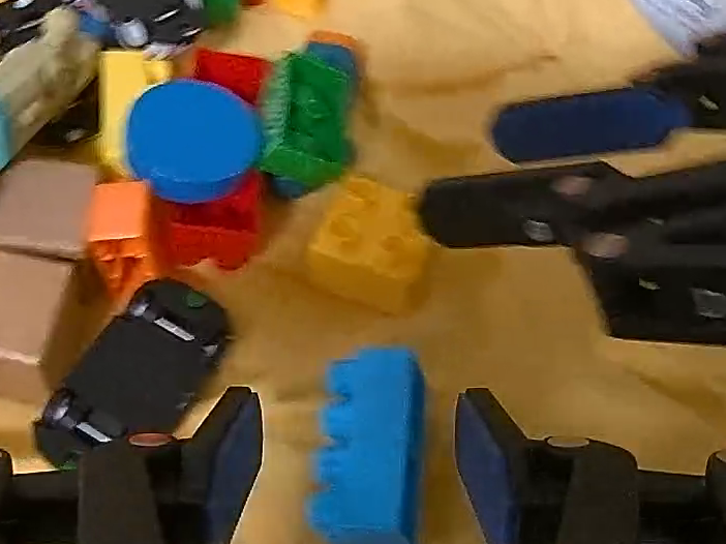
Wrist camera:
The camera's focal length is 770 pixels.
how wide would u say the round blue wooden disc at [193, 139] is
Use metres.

0.039 metres.

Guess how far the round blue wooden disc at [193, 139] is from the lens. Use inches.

8.4 inches.

